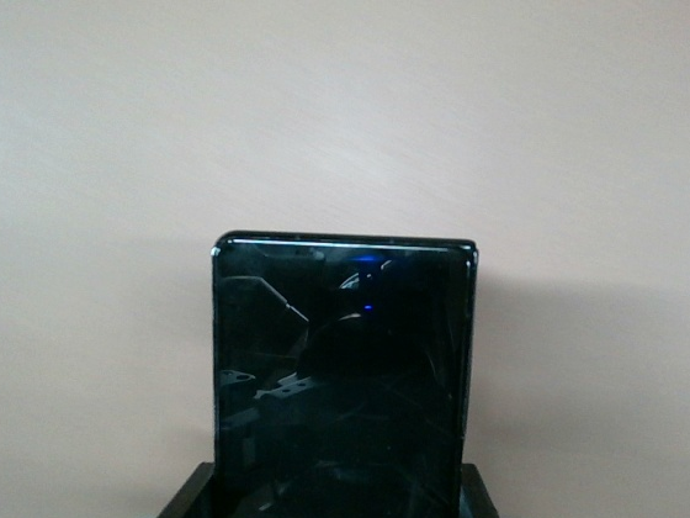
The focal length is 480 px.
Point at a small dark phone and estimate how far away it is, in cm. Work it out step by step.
Location: (343, 332)
Edges: (216, 411), (465, 411)
Size in the image = 465 − 216 = 249 px
True size ≈ 6.7 cm
Depth = focal length × true size ÷ size in the image = 480 × 6.7 ÷ 249 = 12.9 cm
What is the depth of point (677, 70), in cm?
17.7
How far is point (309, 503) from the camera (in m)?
0.13
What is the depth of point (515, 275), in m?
0.19
